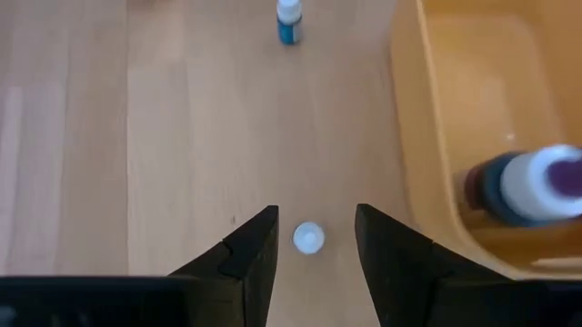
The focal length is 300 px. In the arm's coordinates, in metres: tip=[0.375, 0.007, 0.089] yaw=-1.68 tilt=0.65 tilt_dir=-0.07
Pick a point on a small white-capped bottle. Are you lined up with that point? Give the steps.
Small white-capped bottle: pixel (308, 238)
Where the gripper would land if lowered vertically: (315, 231)
Gap right in the image ≈ -0.004 m
Gap up in the image ≈ -0.003 m
Image right, in the arm's axes = (cos(yaw), sin(yaw)) = (cos(-1.68), sin(-1.68)) = (-0.109, -0.994)
Image up, in the arm's axes = (-sin(yaw), cos(yaw)) = (0.994, -0.109)
Move = gap right * image right + gap up * image up = -0.004 * (-0.109, -0.994) + (-0.003) * (0.994, -0.109) = (-0.003, 0.004) m
New position = tip + move = (0.375, 0.007) + (-0.003, 0.004) = (0.372, 0.011) m
Length of the move = sqrt((-0.003)^2 + 0.004^2) = 0.005 m
Lined up (within 0.02 m)? 0.005 < 0.02, so yes
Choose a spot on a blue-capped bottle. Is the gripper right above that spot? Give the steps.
Blue-capped bottle: pixel (289, 21)
Where the gripper would land if lowered vertically: (315, 231)
Gap right in the image ≈ -0.016 m
Gap up in the image ≈ 0.151 m
Image right, in the arm's axes = (cos(yaw), sin(yaw)) = (cos(-1.68), sin(-1.68)) = (-0.109, -0.994)
Image up, in the arm's axes = (-sin(yaw), cos(yaw)) = (0.994, -0.109)
Move = gap right * image right + gap up * image up = -0.016 * (-0.109, -0.994) + 0.151 * (0.994, -0.109) = (0.152, -0.001) m
New position = tip + move = (0.375, 0.007) + (0.152, -0.001) = (0.527, 0.006) m
Length of the move = sqrt(0.152^2 + (-0.001)^2) = 0.152 m
Lined up (within 0.02 m)? 0.152 >= 0.02, so no
